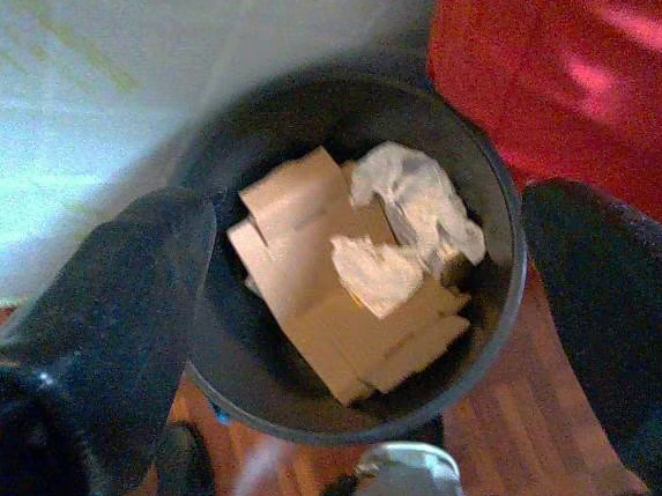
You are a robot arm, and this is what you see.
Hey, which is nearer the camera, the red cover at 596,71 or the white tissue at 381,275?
Looks like the red cover.
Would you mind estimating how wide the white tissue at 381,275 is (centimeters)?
Something like 9.5 centimeters.
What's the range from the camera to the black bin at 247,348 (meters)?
It's 0.463 meters away.
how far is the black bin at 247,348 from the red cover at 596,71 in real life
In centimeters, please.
38.0 centimeters or so.
